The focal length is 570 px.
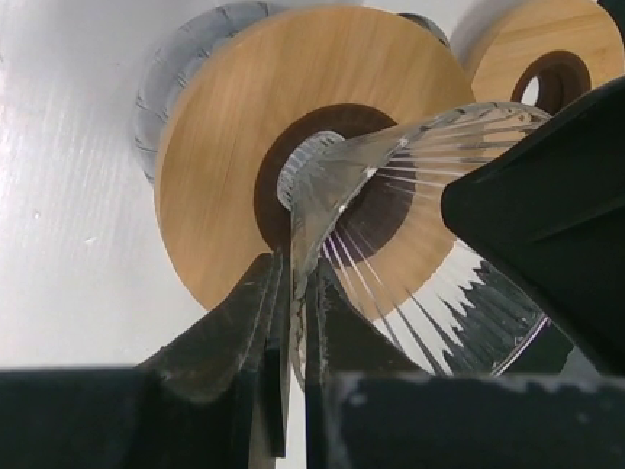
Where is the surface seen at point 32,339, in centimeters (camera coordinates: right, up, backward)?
(-13.8, -5.1, -28.4)

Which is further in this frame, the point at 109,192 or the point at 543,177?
the point at 109,192

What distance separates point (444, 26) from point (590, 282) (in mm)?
211

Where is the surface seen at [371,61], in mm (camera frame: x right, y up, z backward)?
(19, 54, -175)

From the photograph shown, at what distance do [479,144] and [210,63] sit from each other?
8.4 cm

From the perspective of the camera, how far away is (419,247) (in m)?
0.199

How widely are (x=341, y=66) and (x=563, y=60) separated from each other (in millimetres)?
199

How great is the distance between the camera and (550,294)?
0.458 feet

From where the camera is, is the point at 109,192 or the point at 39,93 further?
the point at 109,192

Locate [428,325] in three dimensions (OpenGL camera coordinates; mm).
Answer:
(39, -31, -194)

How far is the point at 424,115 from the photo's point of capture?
7.52 inches

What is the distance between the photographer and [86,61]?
0.787 feet

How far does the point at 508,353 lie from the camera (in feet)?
0.586

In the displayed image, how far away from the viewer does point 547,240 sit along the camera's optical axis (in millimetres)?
139

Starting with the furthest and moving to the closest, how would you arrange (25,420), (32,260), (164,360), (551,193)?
(32,260), (551,193), (164,360), (25,420)

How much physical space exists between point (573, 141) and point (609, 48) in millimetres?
240

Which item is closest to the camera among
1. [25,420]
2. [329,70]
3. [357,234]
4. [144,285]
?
[25,420]

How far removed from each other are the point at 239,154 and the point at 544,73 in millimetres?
238

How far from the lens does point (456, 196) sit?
0.165 meters

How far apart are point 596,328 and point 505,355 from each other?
5.3 cm

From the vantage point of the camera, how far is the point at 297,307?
11.8 centimetres

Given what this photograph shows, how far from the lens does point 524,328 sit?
0.177 m

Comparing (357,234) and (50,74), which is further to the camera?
(50,74)
